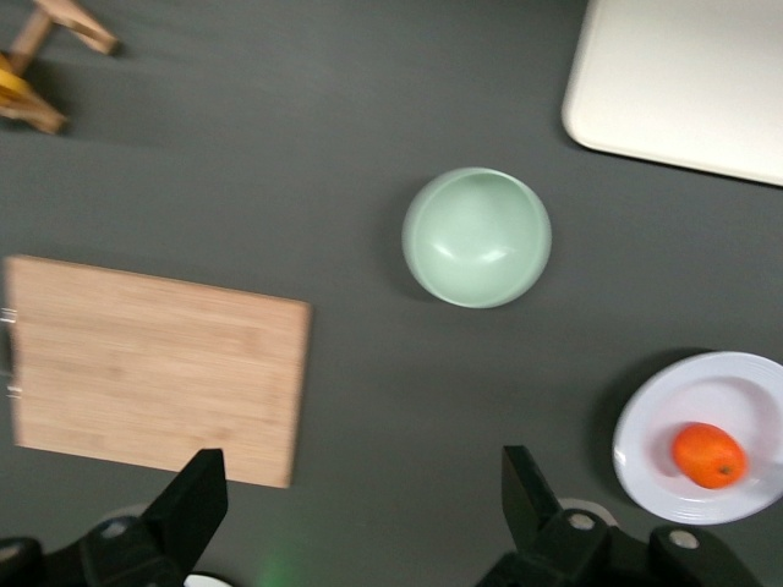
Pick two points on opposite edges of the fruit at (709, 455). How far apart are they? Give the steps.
Physical span ≈ 6.4 cm
Edge pixels: (689, 476), (729, 436)
Apparent span = √((729 - 689)² + (476 - 436)²) = 57 px
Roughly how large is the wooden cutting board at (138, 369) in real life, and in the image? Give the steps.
Physical span ≈ 33.7 cm
Edge pixels: (13, 349), (299, 395)
Apparent span = √((299 - 13)² + (395 - 349)²) = 290 px
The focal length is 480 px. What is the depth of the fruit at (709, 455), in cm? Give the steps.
Depth = focal length · physical span / apparent span = 480 · 6.4 / 57 = 53.9 cm
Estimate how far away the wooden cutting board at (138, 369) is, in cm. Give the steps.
Depth = focal length · physical span / apparent span = 480 · 33.7 / 290 = 55.8 cm
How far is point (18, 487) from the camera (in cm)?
60.3
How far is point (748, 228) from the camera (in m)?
0.502
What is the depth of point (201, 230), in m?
0.516
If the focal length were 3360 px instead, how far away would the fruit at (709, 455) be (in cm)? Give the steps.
Depth = focal length · physical span / apparent span = 3360 · 6.4 / 57 = 377.3 cm
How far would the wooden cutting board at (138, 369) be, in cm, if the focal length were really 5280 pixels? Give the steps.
Depth = focal length · physical span / apparent span = 5280 · 33.7 / 290 = 613.6 cm
